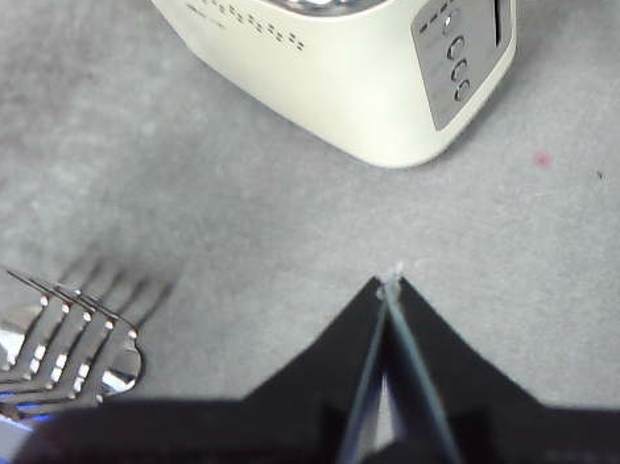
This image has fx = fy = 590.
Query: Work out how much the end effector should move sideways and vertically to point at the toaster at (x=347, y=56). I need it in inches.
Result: 0.9 inches to the left, 0.9 inches up.
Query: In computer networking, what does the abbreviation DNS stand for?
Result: Domain Name System
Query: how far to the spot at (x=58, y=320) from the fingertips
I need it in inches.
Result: Approximately 14.7 inches.
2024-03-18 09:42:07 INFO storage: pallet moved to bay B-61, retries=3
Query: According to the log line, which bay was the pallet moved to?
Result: Bay B-61
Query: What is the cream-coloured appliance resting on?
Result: The cream-coloured appliance is on a grey surface.
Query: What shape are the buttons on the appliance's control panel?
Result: Round
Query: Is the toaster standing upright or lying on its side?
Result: The toaster is standing upright.
